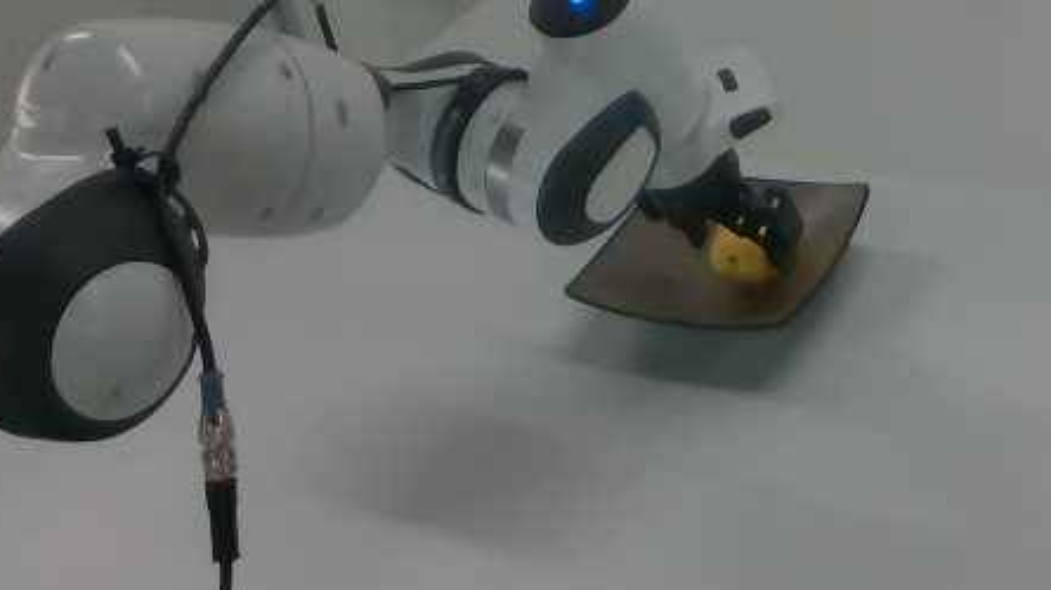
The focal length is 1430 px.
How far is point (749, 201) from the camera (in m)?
1.11
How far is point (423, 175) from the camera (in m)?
0.98
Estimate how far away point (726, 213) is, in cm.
112.4
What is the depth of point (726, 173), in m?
1.08
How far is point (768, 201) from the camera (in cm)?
110.0
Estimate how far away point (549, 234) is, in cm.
93.6
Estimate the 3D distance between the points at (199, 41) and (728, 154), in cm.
47.3
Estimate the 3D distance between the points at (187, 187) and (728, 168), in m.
0.49
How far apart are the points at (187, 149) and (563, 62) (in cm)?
29.8
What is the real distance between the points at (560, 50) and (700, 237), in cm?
34.5
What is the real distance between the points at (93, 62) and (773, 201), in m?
0.56
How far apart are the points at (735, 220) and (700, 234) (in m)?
0.09
